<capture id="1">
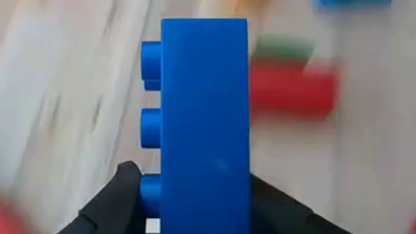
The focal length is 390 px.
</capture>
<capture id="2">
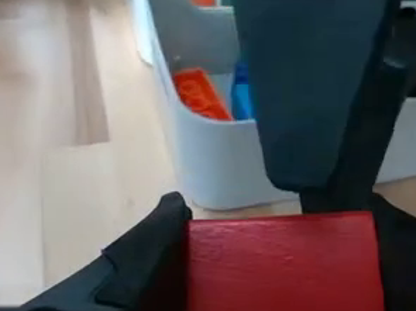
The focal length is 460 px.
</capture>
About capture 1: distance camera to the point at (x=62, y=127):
23cm
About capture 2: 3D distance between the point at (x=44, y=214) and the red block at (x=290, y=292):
21cm
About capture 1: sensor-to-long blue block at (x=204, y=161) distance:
8cm
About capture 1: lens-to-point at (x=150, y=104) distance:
24cm
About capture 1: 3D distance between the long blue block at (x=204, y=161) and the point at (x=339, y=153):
16cm
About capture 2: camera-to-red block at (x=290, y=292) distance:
8cm
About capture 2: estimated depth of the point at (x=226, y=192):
26cm
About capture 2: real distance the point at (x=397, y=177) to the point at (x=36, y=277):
22cm
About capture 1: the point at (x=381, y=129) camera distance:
23cm
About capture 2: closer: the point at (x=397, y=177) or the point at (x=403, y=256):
the point at (x=403, y=256)
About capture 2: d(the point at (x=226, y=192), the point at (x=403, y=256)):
19cm
